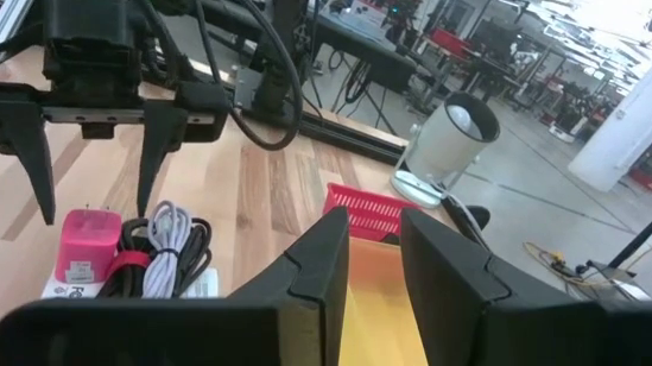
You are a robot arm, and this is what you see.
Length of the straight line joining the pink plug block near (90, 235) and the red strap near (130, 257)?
29mm
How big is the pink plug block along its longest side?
50mm
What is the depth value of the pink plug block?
257mm
